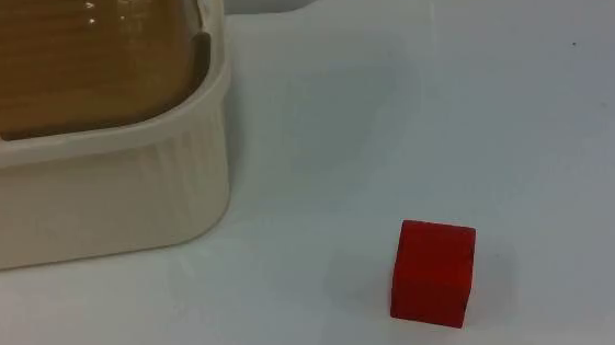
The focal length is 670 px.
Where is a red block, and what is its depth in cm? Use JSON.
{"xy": [433, 272], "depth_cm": 41.7}
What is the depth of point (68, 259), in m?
0.504
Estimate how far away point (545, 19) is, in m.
0.675
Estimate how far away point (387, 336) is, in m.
0.446
